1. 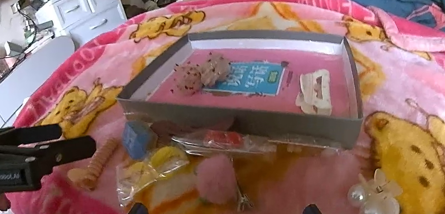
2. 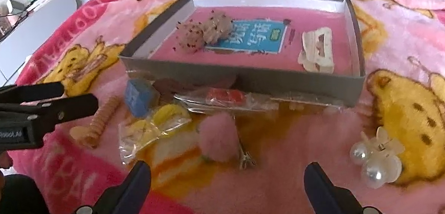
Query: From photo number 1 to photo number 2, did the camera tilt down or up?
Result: down
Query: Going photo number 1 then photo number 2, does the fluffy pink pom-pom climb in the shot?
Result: yes
